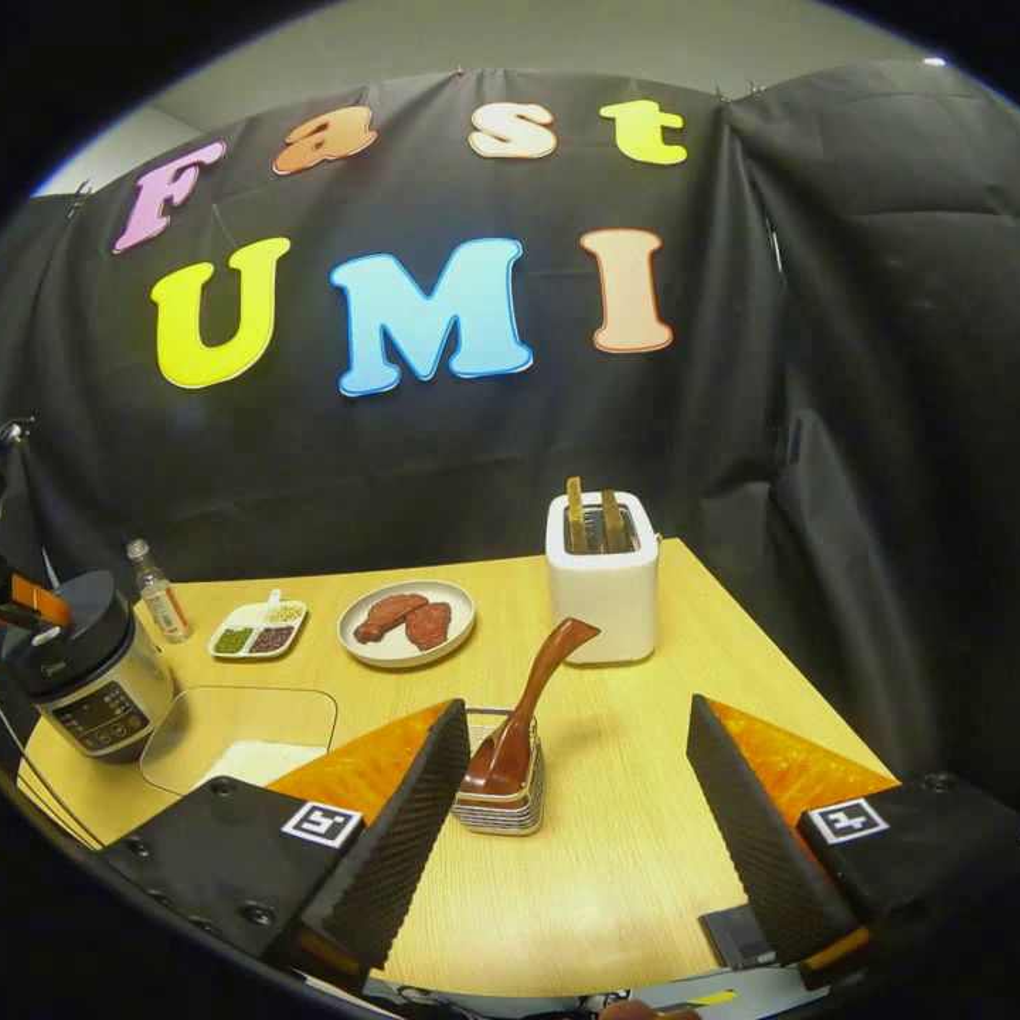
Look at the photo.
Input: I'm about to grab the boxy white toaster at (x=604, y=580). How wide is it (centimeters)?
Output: 11.4 cm.
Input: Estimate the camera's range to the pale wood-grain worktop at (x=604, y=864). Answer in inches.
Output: 10.1 in.
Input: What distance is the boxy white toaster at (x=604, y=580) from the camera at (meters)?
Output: 0.465 m.
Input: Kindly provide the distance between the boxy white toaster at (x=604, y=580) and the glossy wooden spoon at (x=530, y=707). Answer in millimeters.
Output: 186 mm.
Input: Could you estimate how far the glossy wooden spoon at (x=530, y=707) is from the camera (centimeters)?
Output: 31.6 cm.
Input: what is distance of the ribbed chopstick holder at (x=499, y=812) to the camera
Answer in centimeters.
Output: 26.9 cm.
